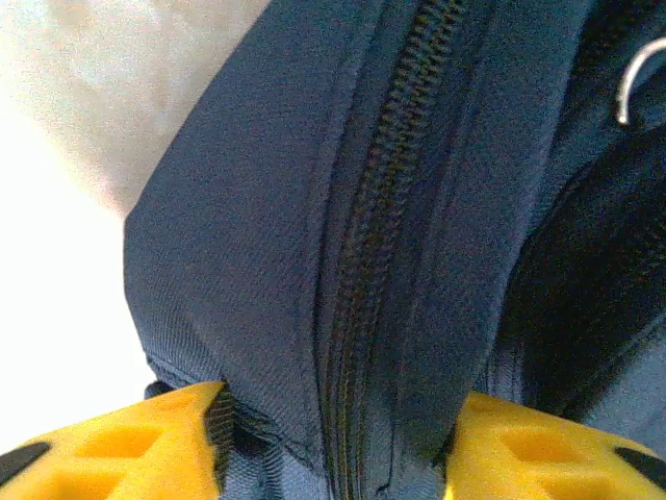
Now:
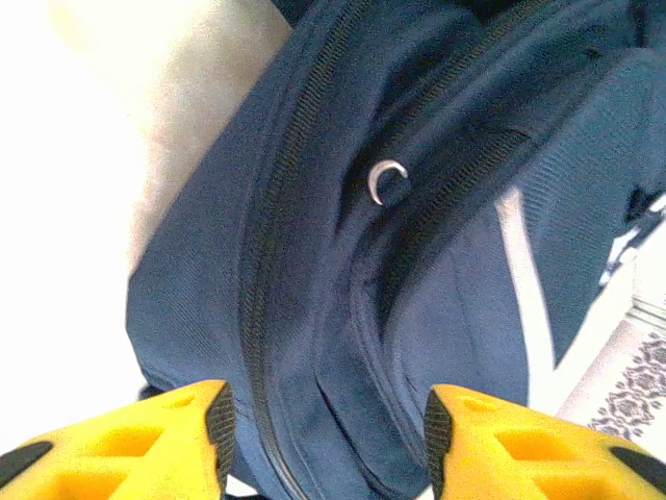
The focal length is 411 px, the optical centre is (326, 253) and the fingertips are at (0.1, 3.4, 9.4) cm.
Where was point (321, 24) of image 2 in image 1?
out of view
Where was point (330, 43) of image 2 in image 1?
out of view
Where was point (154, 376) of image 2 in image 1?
[163, 369]
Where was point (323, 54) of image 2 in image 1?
out of view
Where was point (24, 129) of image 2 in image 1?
out of view
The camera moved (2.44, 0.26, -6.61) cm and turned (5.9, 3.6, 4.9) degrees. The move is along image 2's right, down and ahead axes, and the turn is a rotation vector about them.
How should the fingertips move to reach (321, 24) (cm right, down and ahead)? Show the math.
In image 1: out of view, so can't triangulate
Estimated depth ≈ 12.4 cm
Right of the camera = (x - centre x) × depth / focal length = (321 - 326) × 12.4 / 411 = -0.2 cm
Down from the camera = (y - centre y) × depth / focal length = (24 - 253) × 12.4 / 411 = -6.9 cm
From the fingertips = (right, down, depth) - fingertips = (-0.2, -6.9, 12.4) - (0.1, 3.4, 9.4) = (-0.3, -10.3, 3.0) cm
If I closed now, would that point be between the fingertips? no
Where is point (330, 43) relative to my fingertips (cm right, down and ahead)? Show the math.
In image 1: out of view, so can't triangulate
Estimated depth ≈ 12.5 cm
Right of the camera = (x - centre x) × depth / focal length = (330 - 326) × 12.5 / 411 = 0.1 cm
Down from the camera = (y - centre y) × depth / focal length = (43 - 253) × 12.5 / 411 = -6.4 cm
From the fingertips = (right, down, depth) - fingertips = (0.1, -6.4, 12.5) - (0.1, 3.4, 9.4) = (0.0, -9.8, 3.1) cm
If I closed now, would that point be between the fingertips? no
